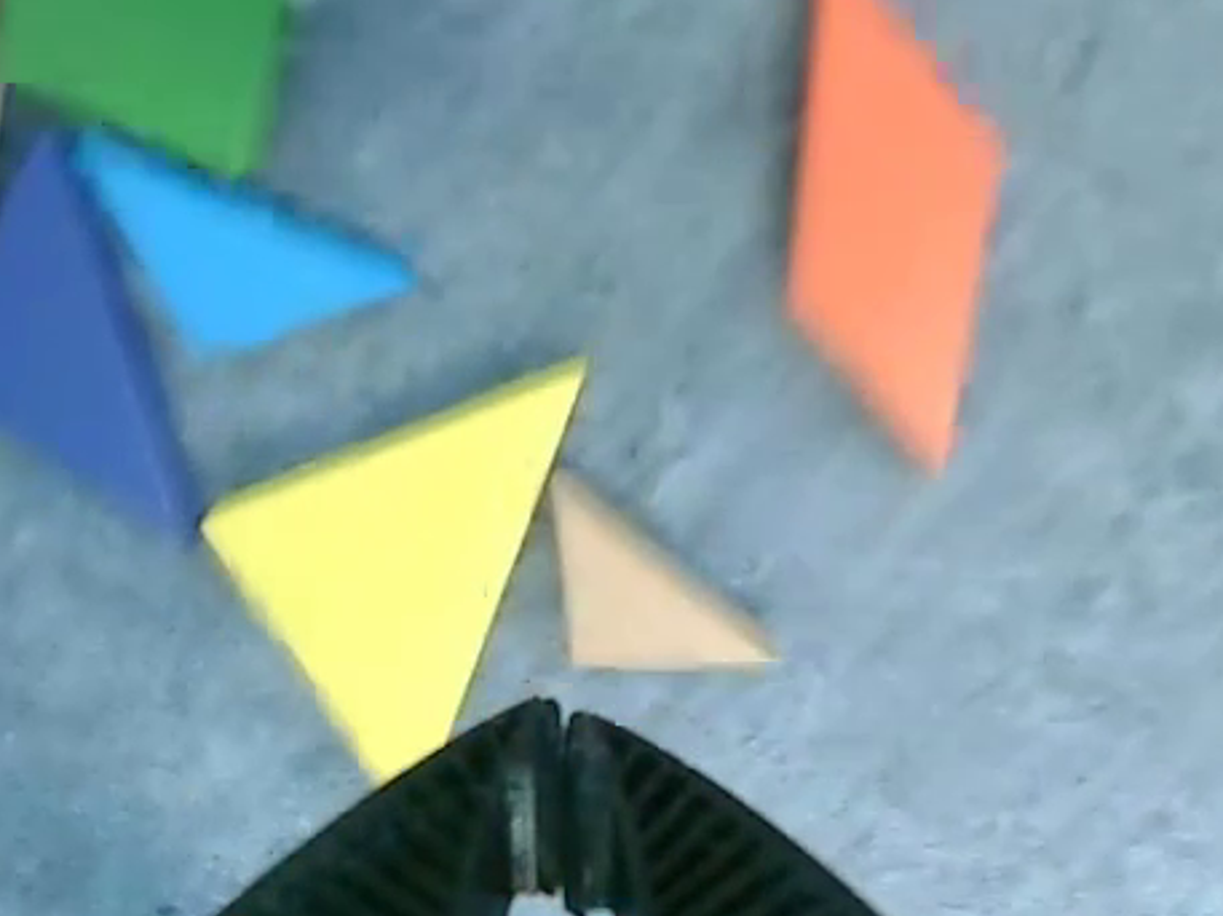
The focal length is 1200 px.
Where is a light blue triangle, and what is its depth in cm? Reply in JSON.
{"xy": [228, 258], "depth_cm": 17.6}
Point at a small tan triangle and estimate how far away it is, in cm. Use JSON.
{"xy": [630, 601], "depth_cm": 19.5}
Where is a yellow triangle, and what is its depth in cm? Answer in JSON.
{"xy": [405, 553], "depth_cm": 19.6}
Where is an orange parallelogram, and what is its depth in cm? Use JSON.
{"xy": [897, 196], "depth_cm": 16.4}
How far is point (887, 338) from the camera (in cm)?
17.3
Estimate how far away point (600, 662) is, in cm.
20.1
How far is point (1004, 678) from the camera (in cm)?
20.8
